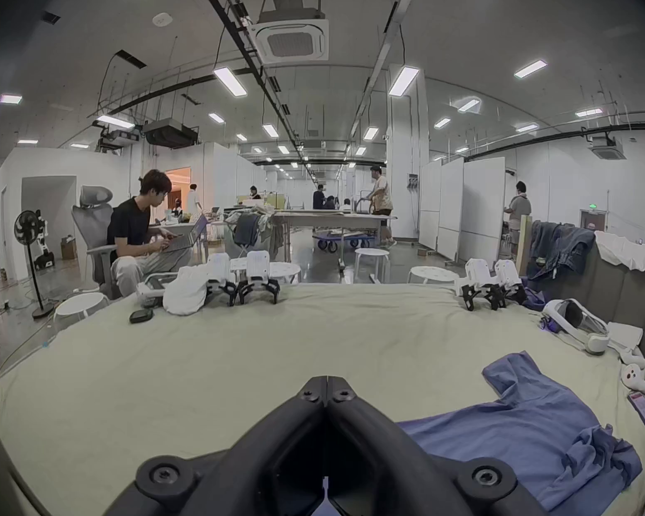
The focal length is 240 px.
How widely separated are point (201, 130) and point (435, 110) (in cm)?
726.9

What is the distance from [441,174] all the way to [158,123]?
7109 millimetres

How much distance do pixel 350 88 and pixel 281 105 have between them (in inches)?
88.47

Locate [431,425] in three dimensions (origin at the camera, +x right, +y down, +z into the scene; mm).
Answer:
(179, 270, 290)

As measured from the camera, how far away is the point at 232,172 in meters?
7.00

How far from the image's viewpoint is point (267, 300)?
33.57 inches

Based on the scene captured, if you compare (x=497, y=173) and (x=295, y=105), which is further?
(x=295, y=105)

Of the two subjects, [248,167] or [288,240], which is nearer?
[288,240]

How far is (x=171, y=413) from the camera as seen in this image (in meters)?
0.29

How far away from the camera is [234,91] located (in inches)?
154.94

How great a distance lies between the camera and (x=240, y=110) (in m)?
6.35

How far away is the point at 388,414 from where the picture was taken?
329 mm

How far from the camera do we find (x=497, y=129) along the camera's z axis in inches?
229.18

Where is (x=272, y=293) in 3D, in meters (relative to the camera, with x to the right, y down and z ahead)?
(-0.189, 0.132, 0.872)

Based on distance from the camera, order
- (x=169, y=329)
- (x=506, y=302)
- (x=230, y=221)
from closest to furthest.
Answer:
(x=169, y=329)
(x=506, y=302)
(x=230, y=221)

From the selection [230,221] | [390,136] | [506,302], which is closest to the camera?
[506,302]

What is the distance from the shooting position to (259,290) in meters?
0.90

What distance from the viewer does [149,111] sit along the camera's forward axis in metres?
4.94

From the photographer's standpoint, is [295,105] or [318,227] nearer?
[318,227]

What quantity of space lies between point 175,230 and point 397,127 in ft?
18.82

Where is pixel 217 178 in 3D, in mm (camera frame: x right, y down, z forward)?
(-3108, -2413, 6336)

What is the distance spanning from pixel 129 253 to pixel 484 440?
5.942 ft

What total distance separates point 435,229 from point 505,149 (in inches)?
211.36
